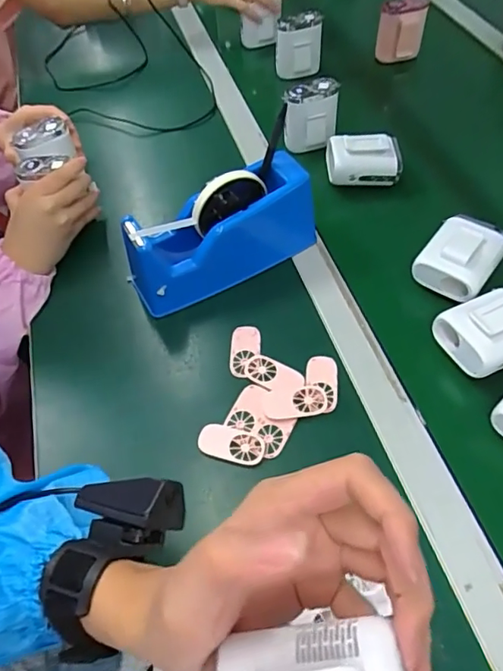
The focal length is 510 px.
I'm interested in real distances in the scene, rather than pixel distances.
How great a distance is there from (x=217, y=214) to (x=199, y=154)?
0.295m

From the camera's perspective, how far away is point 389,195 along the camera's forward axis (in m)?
0.668

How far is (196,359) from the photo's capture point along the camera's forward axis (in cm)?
51.3

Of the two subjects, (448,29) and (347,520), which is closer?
(347,520)

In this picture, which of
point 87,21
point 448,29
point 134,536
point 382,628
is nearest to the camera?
point 382,628

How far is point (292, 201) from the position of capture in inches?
20.87

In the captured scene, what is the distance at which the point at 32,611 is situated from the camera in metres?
0.278

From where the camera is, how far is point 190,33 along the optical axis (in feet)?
2.944

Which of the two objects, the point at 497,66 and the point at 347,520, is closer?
the point at 347,520

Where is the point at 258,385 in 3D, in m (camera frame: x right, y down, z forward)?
(0.006, 0.046, 0.489)

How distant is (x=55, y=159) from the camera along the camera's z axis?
0.577 meters

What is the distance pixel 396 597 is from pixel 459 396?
12.04 inches

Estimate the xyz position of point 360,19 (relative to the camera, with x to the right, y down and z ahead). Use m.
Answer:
(0.265, -0.769, 1.224)

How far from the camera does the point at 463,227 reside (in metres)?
0.528

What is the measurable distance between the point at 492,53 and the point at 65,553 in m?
0.913

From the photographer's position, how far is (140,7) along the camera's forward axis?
84.5 cm

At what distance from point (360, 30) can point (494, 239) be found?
0.969m

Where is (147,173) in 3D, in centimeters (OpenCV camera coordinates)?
(-16.3, -25.5, 79.0)

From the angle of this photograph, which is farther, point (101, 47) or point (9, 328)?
point (101, 47)

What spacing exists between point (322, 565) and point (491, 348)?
0.284 meters

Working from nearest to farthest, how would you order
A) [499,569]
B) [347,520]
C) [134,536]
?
[347,520] → [134,536] → [499,569]

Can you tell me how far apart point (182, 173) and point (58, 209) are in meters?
0.289

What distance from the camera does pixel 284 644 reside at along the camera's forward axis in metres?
0.223
